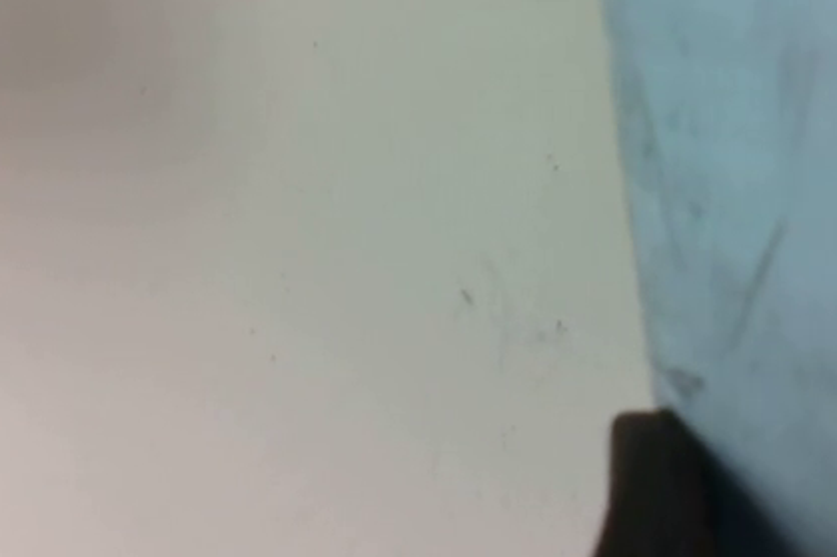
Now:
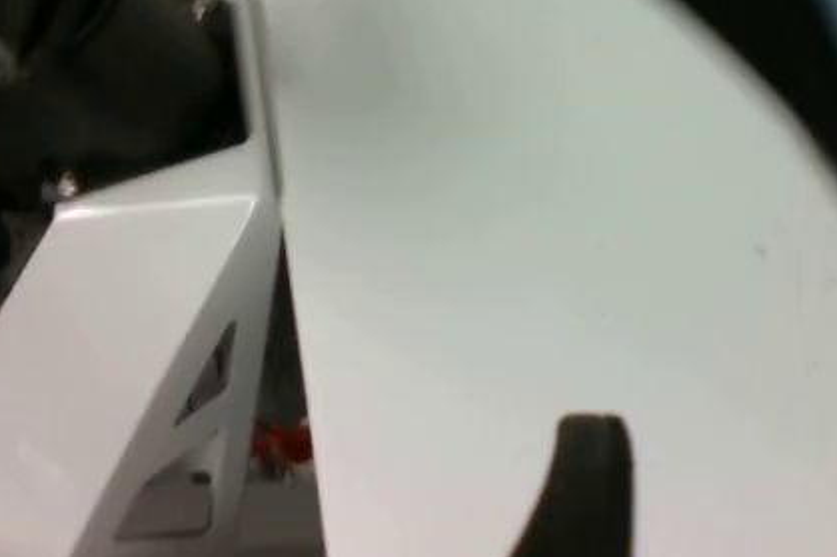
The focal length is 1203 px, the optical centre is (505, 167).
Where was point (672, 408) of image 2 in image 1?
[339, 456]
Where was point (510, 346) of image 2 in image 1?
[154, 375]
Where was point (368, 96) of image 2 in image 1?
[26, 78]
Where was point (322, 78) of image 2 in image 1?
out of view
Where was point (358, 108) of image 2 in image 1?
[11, 90]
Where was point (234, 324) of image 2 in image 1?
out of view
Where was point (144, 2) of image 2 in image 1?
out of view
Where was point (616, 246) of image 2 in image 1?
[298, 267]
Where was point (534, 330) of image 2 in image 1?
[187, 358]
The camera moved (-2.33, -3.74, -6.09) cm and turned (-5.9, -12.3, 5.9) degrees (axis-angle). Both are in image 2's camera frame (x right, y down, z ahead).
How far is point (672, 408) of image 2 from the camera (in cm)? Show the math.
Match in image 1: (339, 456)
Lens distortion: small
With the camera's turn undone = (339, 456) rotated by (5.9, 12.3, -5.9) degrees = (623, 328)
Shift in y = 328 − 408 = -80 px
Pixels from centre = 328 − 167 = 161 px
Depth = (focal length × move down − pixels from centre × move ahead) / shift = (1203 × (-3.74) − 161 × (-6.09)) / (-80) = (-4499.22 − (-980.49)) / (-80) = -3518.73 / (-80) = 44.0 cm
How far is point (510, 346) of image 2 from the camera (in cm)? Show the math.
Match in image 1: (154, 375)
Lens distortion: small
With the camera's turn undone = (154, 375) rotated by (5.9, 12.3, -5.9) degrees = (440, 264)
Shift in y = 264 − 346 = -82 px
Pixels from centre = 264 − 167 = 97 px
Depth = (focal length × move down − pixels from centre × move ahead) / shift = (1203 × (-3.74) − 97 × (-6.09)) / (-82) = (-4499.22 − (-590.73)) / (-82) = -3908.49 / (-82) = 47.7 cm
